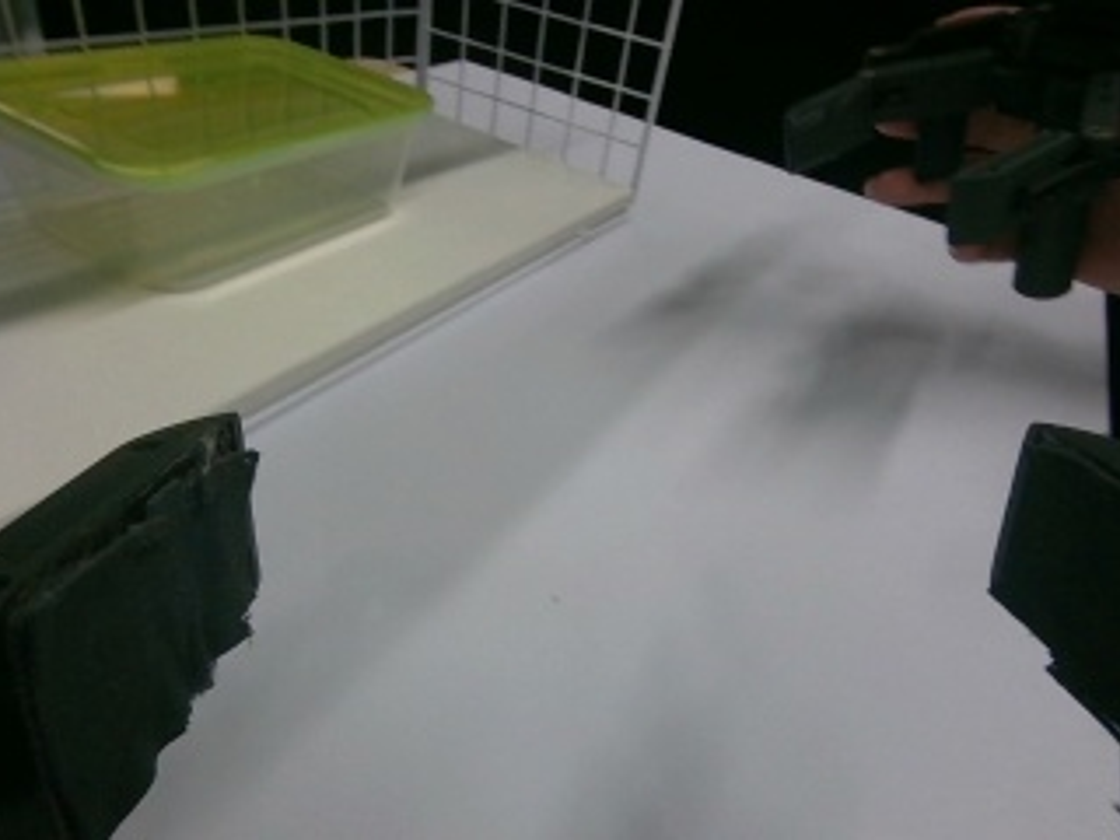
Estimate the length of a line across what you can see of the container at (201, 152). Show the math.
Actual size ≈ 14.4 cm
Edges: (14, 181), (411, 142)
Apparent size = √((411 - 14)² + (181 - 142)²) = 399 px
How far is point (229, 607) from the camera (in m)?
0.08
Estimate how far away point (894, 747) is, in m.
0.19
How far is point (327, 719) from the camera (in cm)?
16.8
